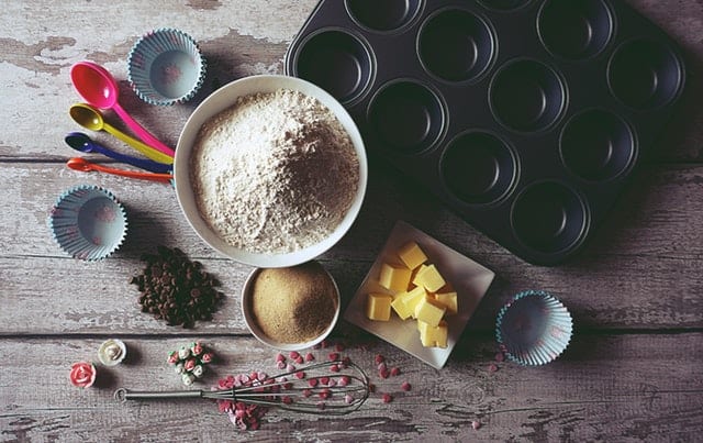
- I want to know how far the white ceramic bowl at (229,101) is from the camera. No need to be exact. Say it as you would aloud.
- Eighty-one centimetres.
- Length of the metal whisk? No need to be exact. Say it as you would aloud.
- Twenty-four centimetres.
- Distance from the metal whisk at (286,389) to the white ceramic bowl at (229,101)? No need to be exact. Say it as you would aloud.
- Twenty-seven centimetres.
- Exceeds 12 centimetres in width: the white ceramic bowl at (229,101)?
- Yes.
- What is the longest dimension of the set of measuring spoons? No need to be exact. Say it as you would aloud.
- Thirteen centimetres.
